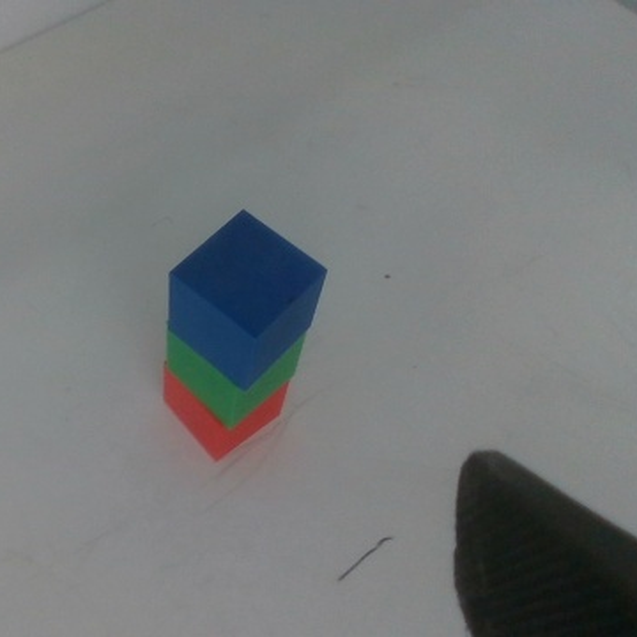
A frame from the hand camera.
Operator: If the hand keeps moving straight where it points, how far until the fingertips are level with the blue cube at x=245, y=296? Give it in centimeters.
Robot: Close to 22.2 cm.
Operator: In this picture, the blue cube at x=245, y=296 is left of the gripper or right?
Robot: Right, as far as I can tell.
